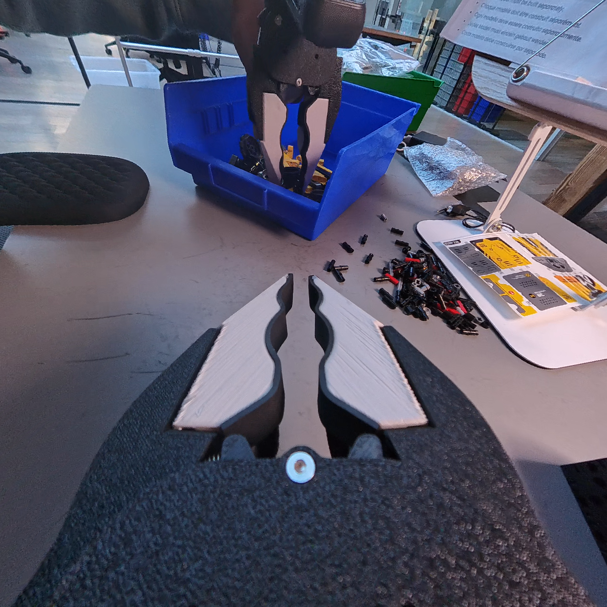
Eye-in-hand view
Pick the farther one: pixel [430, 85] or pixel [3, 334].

Pixel [430, 85] is farther.

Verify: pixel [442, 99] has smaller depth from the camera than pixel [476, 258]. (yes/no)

No

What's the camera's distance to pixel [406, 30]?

The depth is 14.8 ft.

